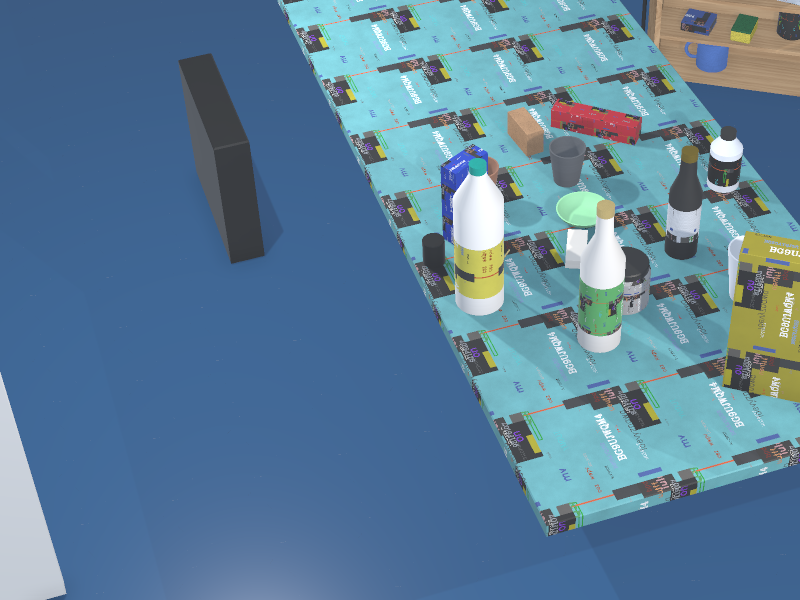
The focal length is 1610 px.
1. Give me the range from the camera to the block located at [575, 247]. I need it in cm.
299 centimetres
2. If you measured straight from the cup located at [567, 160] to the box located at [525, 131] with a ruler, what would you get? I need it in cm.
14 centimetres
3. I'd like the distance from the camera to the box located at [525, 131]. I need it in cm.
319 centimetres
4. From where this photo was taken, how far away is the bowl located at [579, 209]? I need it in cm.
309 centimetres
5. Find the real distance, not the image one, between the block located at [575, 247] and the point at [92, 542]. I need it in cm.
133 centimetres
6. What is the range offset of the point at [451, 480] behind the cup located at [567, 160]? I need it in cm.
57 centimetres
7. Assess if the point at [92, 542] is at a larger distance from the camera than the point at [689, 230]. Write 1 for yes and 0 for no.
1
